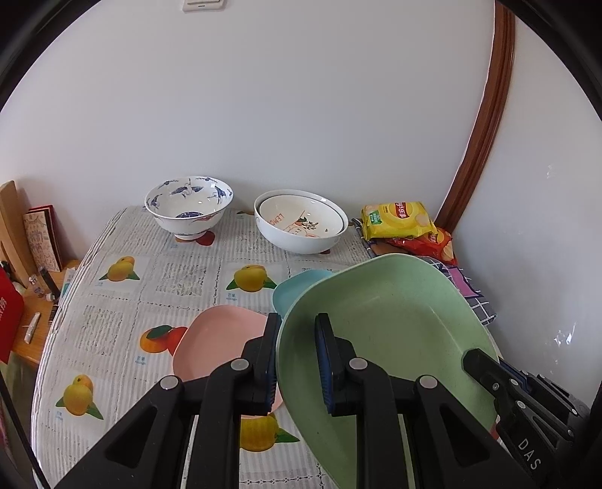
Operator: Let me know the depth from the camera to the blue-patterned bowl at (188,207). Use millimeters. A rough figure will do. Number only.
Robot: 475
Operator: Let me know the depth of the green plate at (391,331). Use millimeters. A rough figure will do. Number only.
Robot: 141
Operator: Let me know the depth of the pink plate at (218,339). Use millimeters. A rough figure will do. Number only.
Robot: 285
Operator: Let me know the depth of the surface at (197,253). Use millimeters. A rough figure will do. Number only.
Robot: 409
